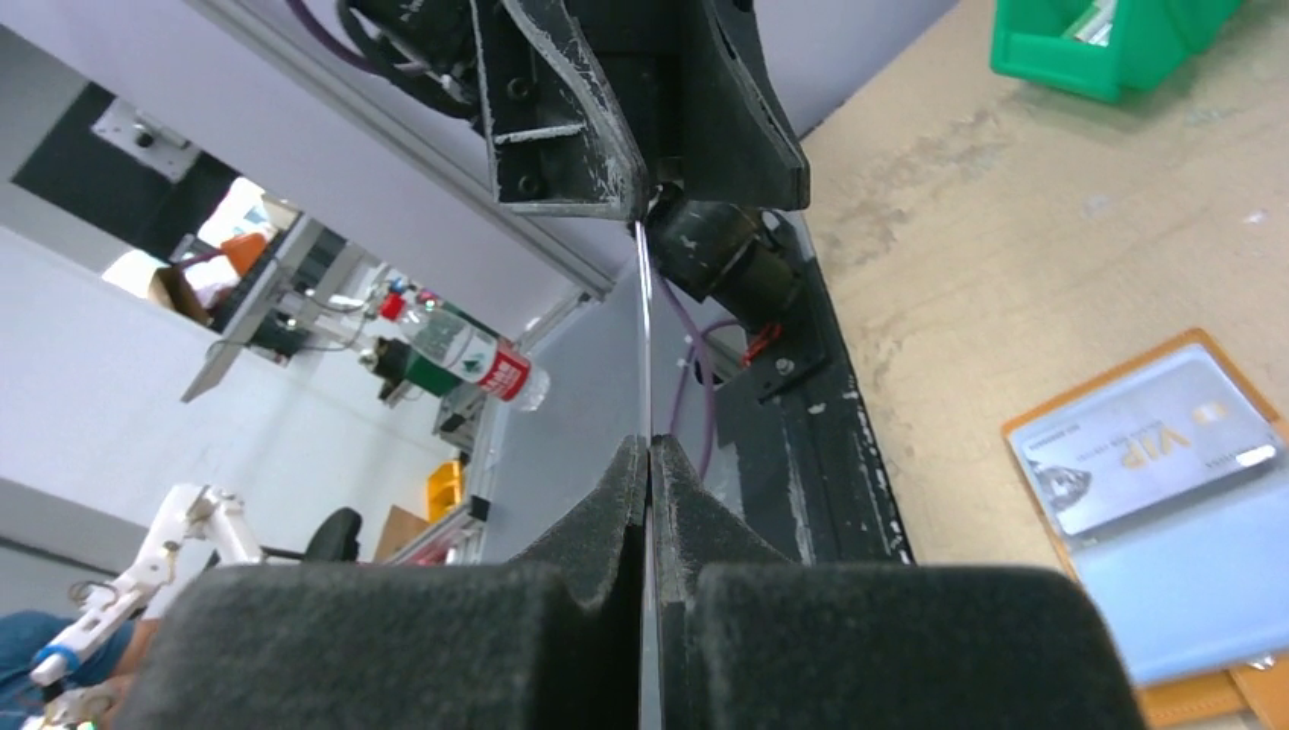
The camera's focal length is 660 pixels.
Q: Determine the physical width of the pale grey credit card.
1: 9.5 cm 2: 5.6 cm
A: 2: 5.6 cm
